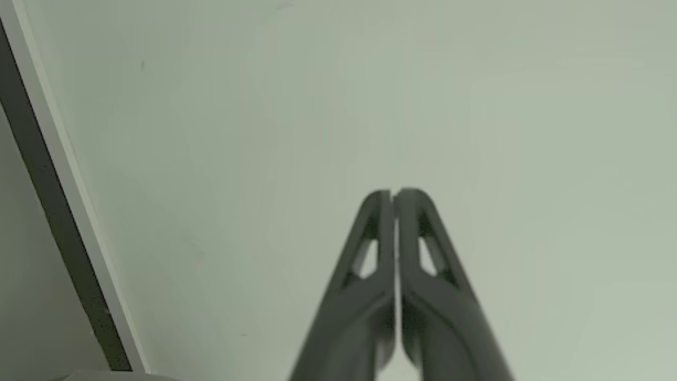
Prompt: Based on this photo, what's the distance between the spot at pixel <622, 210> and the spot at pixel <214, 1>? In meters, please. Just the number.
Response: 0.604

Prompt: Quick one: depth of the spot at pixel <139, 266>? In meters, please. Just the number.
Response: 0.872

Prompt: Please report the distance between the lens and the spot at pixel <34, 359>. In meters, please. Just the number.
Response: 0.818

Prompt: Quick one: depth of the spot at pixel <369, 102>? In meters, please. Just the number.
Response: 0.672

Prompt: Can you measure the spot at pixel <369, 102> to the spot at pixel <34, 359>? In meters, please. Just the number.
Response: 0.615

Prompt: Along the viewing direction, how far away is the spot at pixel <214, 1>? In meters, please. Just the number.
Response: 0.620

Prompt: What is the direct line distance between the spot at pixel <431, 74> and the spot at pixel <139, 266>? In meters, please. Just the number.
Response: 0.547

